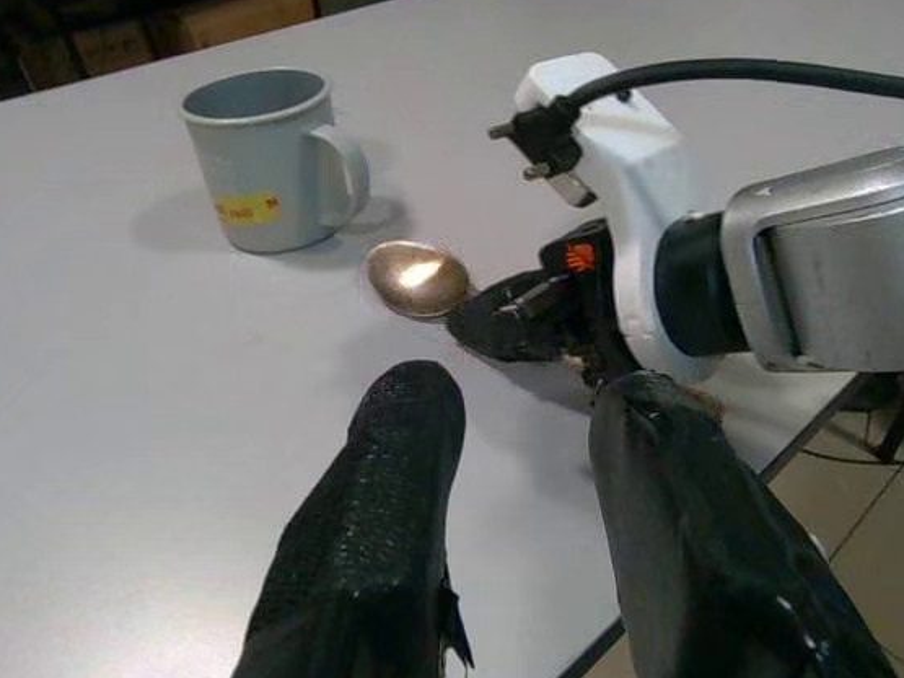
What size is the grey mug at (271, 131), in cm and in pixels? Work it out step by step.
Actual size ~ 10.8 cm
Edges: (250, 71), (311, 245)
Size in pixels = sqrt((311 - 250)**2 + (245 - 71)**2) = 184 px
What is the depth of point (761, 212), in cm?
18.0
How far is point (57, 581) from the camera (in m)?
0.23
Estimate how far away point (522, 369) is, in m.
0.29
